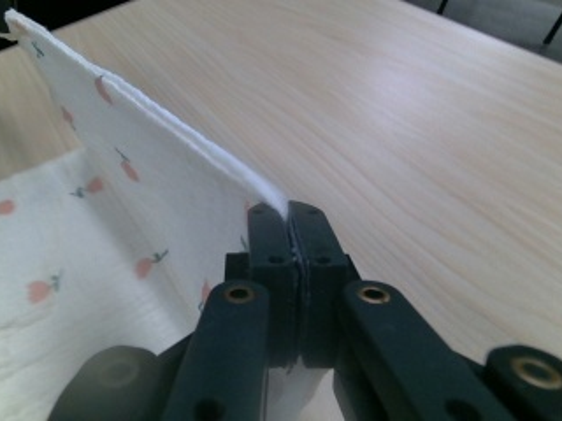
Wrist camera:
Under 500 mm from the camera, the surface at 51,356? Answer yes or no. yes
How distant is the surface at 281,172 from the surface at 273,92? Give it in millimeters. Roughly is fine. They're about 106 mm apart.
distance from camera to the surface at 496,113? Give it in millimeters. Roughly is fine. It's 331 mm away.
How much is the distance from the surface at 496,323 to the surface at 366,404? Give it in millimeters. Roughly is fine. I'd say 194 mm.
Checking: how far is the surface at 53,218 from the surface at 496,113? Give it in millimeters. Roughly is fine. Roughly 367 mm.
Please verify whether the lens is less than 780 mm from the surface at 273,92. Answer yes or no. yes
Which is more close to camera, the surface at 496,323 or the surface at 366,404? That would be the surface at 366,404.
